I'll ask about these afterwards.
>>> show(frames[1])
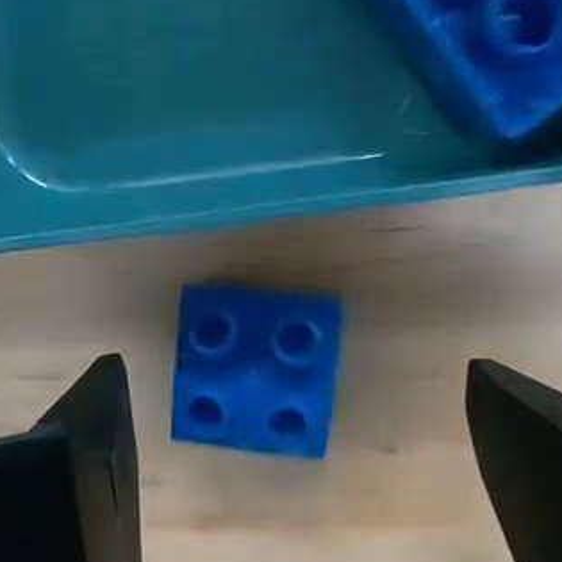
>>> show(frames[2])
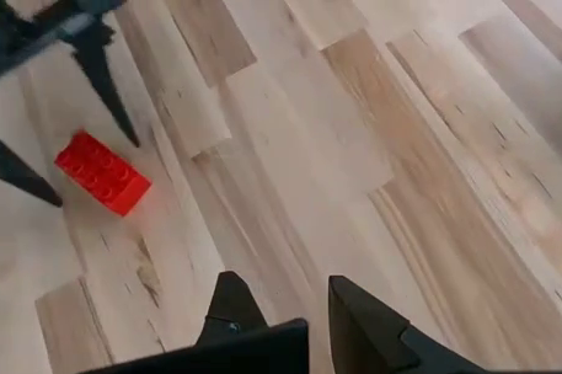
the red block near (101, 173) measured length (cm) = 6.4
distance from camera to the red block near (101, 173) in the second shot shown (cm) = 27.4
